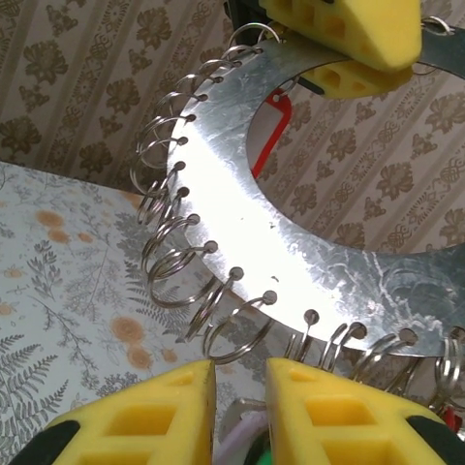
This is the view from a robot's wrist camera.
Question: To line the hand up with the red tag at (271, 118), how far left or right, and how far up or down in centimeters? Tell me briefly.
Answer: 1.3 cm right and 4.9 cm up in the gripper's frame.

Question: Would moving the gripper 5.4 cm in its pointing direction leave it still before the red tag at (271, 118)?
Answer: yes

